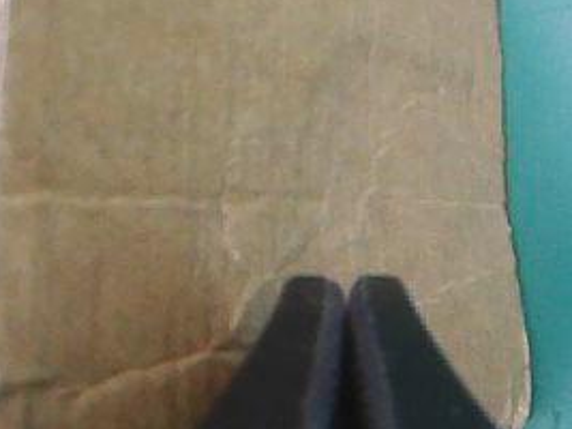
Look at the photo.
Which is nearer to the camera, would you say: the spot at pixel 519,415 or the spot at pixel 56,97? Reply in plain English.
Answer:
Of the spot at pixel 56,97 and the spot at pixel 519,415, the one nearer the lens is the spot at pixel 56,97.
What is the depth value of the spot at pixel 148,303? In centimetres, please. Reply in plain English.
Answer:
In this image, the depth of the spot at pixel 148,303 is roughly 10.8 cm.
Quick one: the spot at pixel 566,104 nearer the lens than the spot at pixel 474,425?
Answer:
no
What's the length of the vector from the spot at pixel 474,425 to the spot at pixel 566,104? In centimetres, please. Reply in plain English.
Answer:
The direct distance between the spot at pixel 474,425 and the spot at pixel 566,104 works out to 16.5 cm.
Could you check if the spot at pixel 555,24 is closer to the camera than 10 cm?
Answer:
no
